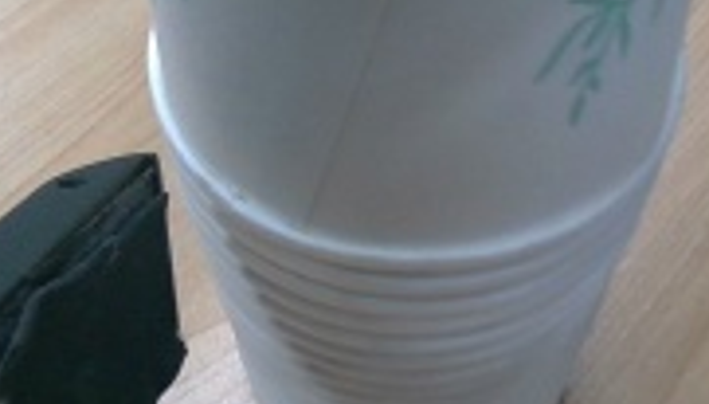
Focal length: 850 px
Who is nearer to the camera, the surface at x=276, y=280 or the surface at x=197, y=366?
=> the surface at x=276, y=280
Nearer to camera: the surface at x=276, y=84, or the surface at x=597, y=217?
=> the surface at x=276, y=84
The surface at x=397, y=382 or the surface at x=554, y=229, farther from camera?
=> the surface at x=397, y=382
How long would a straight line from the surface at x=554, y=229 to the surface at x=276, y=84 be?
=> 39 mm
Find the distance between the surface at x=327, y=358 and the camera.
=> 117 mm
